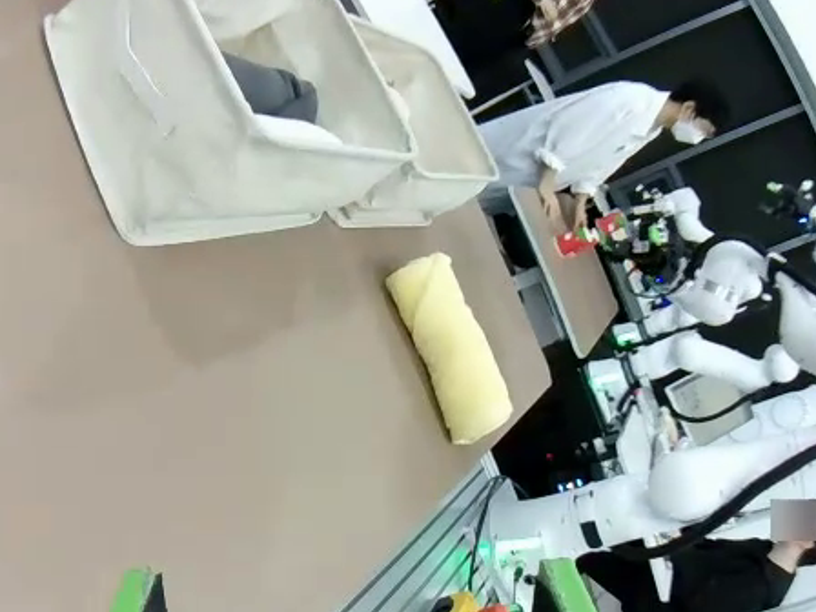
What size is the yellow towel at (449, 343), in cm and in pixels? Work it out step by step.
Actual size ≈ 20.8 cm
Edge pixels: (415, 261), (487, 433)
Size in pixels = √((487 - 415)² + (433 - 261)²) = 186 px
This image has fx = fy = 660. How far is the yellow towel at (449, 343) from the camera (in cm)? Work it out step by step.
Depth = focal length × actual size / size in pixels = 660 × 20.8 / 186 = 73.8 cm
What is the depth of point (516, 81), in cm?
380.6
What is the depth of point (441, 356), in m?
0.73
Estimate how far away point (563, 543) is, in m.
1.01
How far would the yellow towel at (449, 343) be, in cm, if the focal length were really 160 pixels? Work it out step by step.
Depth = focal length × actual size / size in pixels = 160 × 20.8 / 186 = 17.9 cm
